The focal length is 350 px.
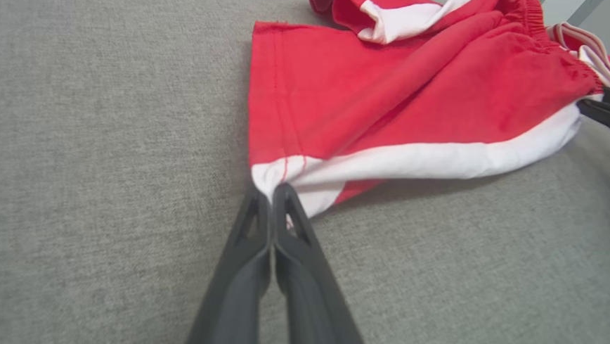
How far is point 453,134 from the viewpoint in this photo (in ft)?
0.598

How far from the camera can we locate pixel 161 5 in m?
0.200

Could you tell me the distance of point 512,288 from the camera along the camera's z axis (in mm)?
164

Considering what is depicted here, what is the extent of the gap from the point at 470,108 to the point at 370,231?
10.1 cm

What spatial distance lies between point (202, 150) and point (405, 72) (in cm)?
11.3

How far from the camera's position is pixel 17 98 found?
0.128 metres

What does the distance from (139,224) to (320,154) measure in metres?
0.068

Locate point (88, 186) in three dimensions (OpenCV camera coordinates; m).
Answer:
(-0.077, 0.005, 0.117)

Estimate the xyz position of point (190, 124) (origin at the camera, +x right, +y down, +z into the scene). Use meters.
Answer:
(-0.051, -0.021, 0.148)

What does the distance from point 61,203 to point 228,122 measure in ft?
0.240

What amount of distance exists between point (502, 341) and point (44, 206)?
0.583ft

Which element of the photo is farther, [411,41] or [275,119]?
[411,41]

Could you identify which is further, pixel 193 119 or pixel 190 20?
pixel 190 20

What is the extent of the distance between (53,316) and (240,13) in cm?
19.6

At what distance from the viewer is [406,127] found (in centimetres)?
16.9

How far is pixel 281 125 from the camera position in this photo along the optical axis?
0.456 feet

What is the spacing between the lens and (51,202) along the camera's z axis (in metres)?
0.110

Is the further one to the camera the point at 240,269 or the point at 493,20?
the point at 493,20

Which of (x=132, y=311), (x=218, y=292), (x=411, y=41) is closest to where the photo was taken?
(x=218, y=292)

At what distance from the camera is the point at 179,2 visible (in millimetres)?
208

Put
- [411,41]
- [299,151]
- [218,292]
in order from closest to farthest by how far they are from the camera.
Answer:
[218,292] < [299,151] < [411,41]

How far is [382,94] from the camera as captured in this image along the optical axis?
0.167m

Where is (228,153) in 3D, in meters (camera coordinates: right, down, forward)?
(-0.033, -0.008, 0.146)
